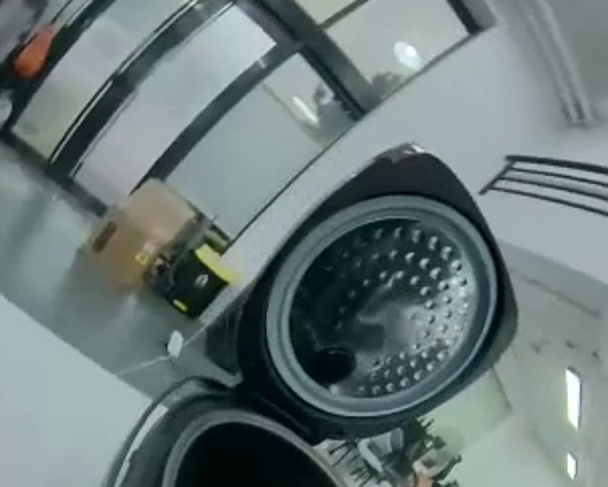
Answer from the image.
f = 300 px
### Does point <530, 122> lie farther from the camera than point <99, 257>? (yes/no)
yes

### In terms of depth, which comes first from the camera: point <152, 229> or point <273, 106>? Answer in a sentence.
Of point <273, 106> and point <152, 229>, the one nearer the lens is point <152, 229>.

### Tell me how far into the scene point <441, 122> sits, measured from the camera. Answer in a sentence.
The distance from the camera to point <441, 122> comes out to 315cm.

### what depth is point <287, 364> at
Tell me briefly.
In camera coordinates, point <287, 364> has a depth of 27cm.

### Can you tell how far point <104, 296> is from the camera? Answer in a sentence.
The distance from the camera to point <104, 296> comes out to 186cm.

